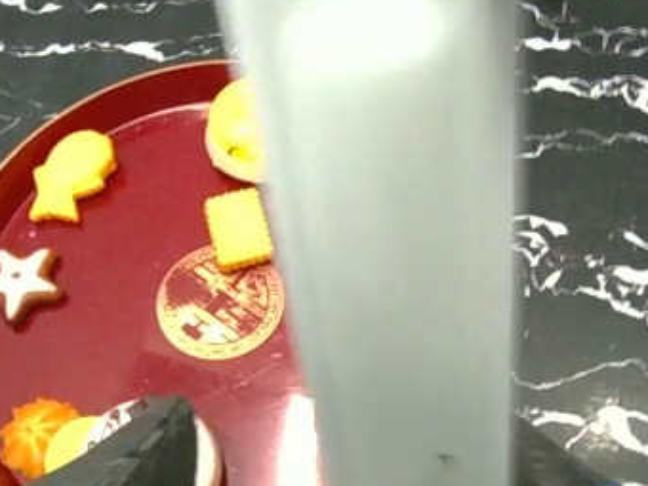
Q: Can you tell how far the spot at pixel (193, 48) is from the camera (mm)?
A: 557
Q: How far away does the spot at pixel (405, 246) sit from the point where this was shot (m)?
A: 0.066
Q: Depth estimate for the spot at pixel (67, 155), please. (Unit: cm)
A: 49.4
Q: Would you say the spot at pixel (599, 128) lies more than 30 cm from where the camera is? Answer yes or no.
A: yes
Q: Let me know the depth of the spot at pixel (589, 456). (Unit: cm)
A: 40.4
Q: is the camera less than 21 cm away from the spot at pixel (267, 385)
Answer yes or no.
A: no
